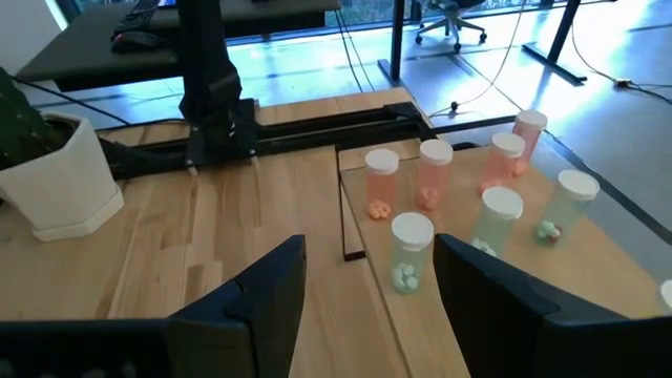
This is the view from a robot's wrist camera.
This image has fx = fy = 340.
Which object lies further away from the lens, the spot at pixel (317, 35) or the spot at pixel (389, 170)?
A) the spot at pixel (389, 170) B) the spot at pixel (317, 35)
B)
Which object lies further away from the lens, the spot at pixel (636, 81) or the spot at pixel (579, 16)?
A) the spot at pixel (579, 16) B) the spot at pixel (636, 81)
A)
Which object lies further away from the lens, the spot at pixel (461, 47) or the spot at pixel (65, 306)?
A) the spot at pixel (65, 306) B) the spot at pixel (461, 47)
B)
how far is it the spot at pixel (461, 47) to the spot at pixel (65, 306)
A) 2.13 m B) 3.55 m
B)
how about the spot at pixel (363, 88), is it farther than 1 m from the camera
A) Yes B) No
A)
